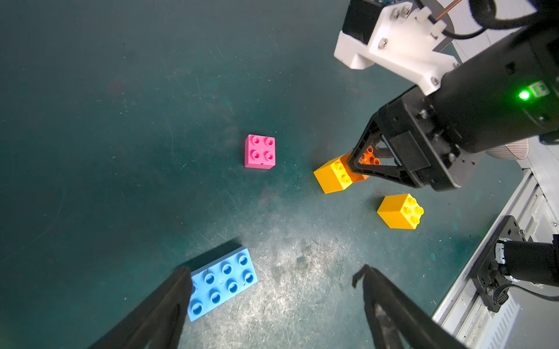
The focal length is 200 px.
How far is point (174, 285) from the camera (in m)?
0.08
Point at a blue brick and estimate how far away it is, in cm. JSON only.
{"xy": [224, 278], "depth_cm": 17.5}
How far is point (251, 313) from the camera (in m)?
0.20
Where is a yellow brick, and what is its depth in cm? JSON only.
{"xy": [400, 212], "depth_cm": 24.9}
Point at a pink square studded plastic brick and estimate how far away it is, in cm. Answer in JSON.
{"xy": [259, 146], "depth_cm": 21.5}
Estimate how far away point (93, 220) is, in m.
0.17
